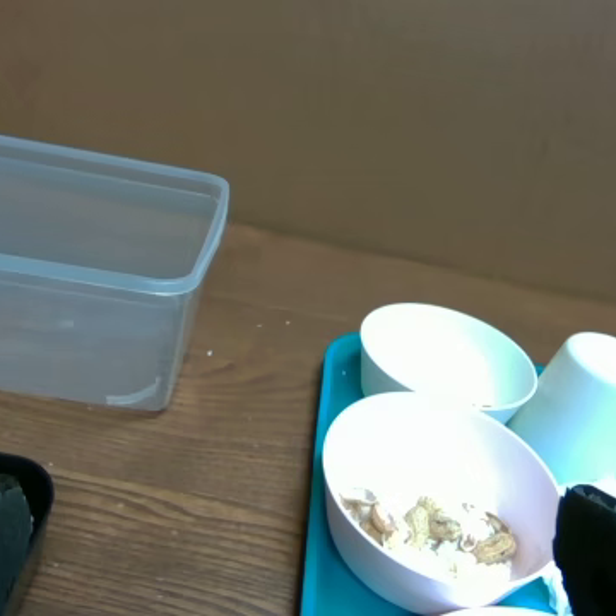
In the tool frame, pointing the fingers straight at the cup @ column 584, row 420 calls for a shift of 17cm to the right and 13cm down.
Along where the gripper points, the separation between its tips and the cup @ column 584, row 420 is 19cm.
